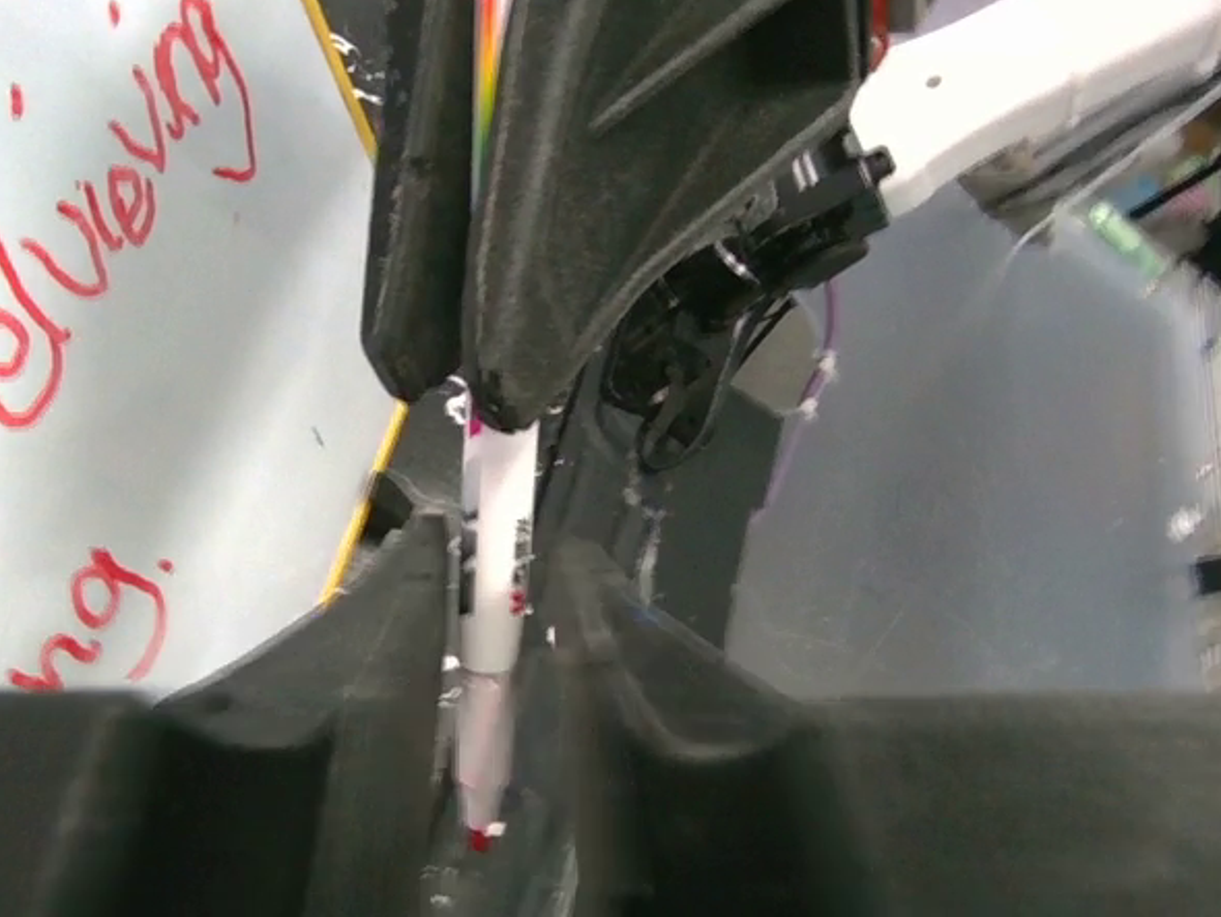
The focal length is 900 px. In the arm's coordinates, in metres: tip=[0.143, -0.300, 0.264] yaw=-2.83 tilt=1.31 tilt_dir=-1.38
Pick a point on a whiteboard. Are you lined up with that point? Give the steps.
Whiteboard: at (23, 408)
Spot straight below the gripper: (240, 696)
Error right in the picture ≈ -0.081 m
Error up in the picture ≈ 0.042 m
Picture right, in the arm's axes = (cos(yaw), sin(yaw)) = (cos(-2.83), sin(-2.83)) = (-0.952, -0.307)
Picture up, in the arm's axes = (-sin(yaw), cos(yaw)) = (0.307, -0.952)
Move = error right × picture right + error up × picture up = -0.081 × (-0.952, -0.307) + 0.042 × (0.307, -0.952) = (0.090, -0.015) m
New position = tip + move = (0.143, -0.300) + (0.090, -0.015) = (0.233, -0.315) m
Length of the move = √(0.090² + (-0.015)²) = 0.091 m
Lined up (within 0.02 m)? 0.091 ≥ 0.02, so no
